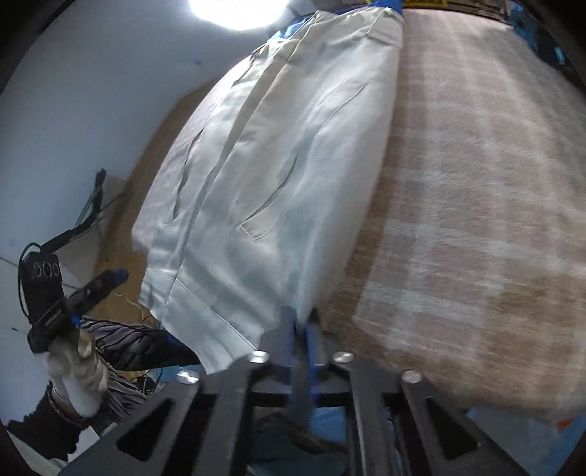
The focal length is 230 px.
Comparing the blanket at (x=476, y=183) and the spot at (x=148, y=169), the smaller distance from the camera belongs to the blanket at (x=476, y=183).
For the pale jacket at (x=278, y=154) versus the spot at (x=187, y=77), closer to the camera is the pale jacket at (x=278, y=154).
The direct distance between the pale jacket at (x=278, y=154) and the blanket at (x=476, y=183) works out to 15.1 cm.
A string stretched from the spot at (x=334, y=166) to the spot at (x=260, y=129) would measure 11.4 cm.
